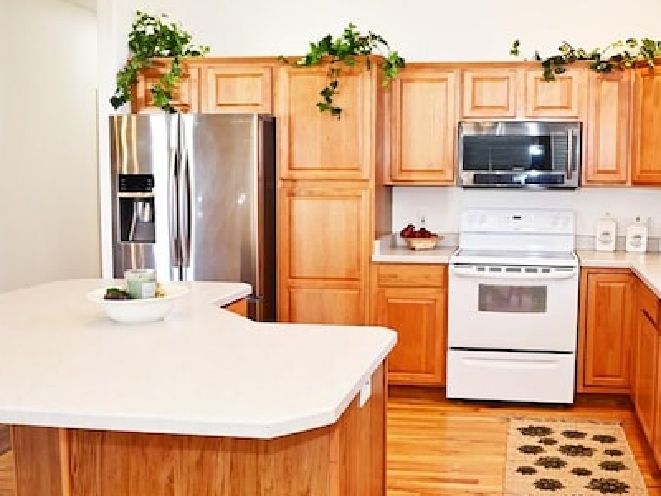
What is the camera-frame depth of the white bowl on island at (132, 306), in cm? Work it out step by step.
Opposite edges: (89, 298), (189, 291)
True size across the view ≈ 31.3 cm
Size in pixels = √((189 − 89)² + (298 − 291)²) = 100 px
Focal length ≈ 820 px
Distance from the camera = focal length × true size ÷ size in pixels = 820 × 31.3 ÷ 100 = 256.7 cm
